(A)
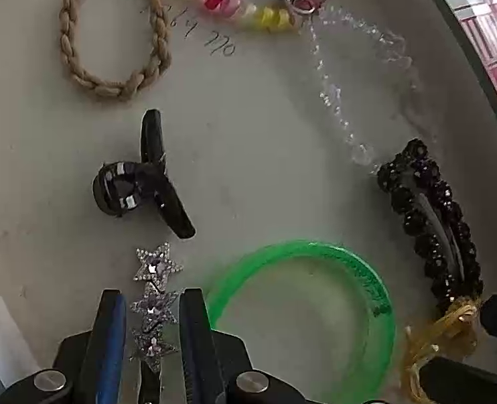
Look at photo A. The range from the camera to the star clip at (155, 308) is 13.5 cm.
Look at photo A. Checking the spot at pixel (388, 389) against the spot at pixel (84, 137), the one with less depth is the spot at pixel (84, 137).
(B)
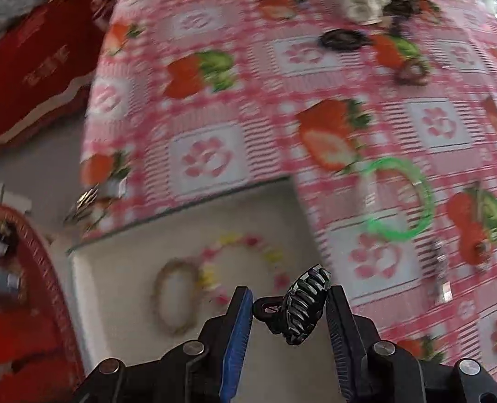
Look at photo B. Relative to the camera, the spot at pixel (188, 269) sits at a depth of 22.6 cm.
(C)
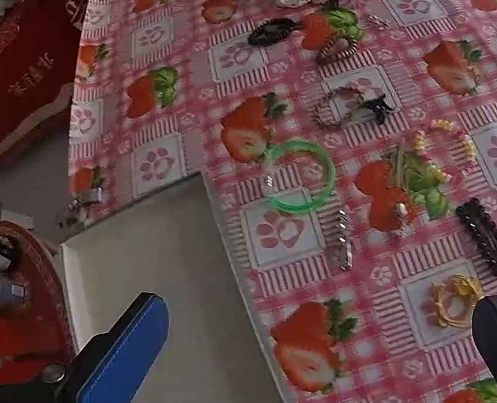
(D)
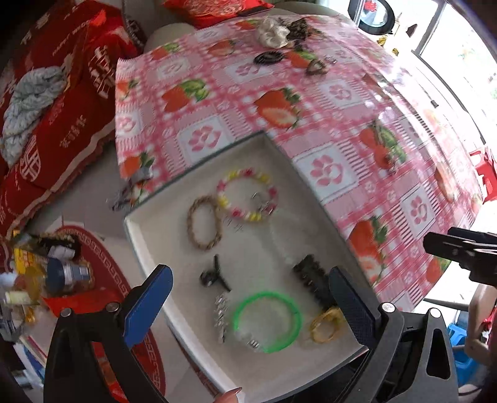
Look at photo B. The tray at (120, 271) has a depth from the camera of 23.3 cm.
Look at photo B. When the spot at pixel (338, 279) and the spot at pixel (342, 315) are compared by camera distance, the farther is the spot at pixel (338, 279).
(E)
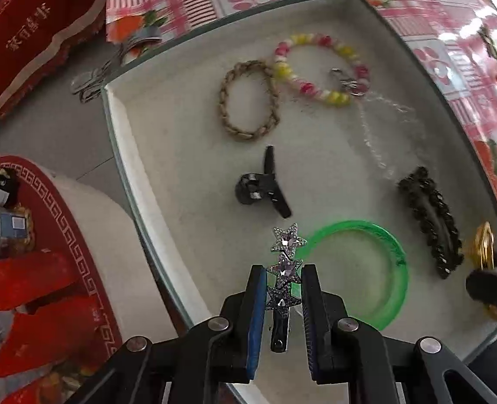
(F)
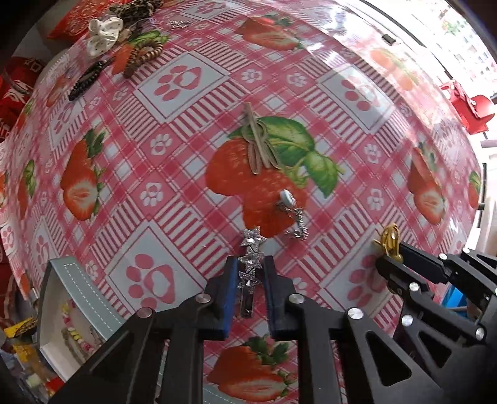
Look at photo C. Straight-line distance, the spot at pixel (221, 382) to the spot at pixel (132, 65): 45.4 cm.
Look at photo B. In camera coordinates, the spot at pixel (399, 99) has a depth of 27.2 cm.
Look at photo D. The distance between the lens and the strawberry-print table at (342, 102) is 26.3 cm.
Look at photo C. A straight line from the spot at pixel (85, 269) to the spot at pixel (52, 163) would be 105.1 cm long.
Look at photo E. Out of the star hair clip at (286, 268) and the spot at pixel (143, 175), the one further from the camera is the spot at pixel (143, 175).
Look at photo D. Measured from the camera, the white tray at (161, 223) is 22.5 cm away.
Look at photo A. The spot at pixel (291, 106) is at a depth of 15.2 cm.
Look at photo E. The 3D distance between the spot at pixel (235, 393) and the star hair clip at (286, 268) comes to 8.0 cm.
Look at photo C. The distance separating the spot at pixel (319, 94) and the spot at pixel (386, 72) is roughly 8.5 cm.
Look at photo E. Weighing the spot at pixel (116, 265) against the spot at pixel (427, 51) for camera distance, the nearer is the spot at pixel (427, 51).
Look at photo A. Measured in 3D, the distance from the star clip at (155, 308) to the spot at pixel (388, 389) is 10.5 cm.
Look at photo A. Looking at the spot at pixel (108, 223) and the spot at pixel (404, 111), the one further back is the spot at pixel (404, 111).
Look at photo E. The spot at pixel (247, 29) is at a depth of 16.9 cm.
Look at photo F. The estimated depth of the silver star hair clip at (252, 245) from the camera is 12.5 cm.
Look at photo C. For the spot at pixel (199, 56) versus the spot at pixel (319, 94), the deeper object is the spot at pixel (199, 56).
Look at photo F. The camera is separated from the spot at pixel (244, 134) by 13.3 cm.
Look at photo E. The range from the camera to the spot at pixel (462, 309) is 14.4 cm.
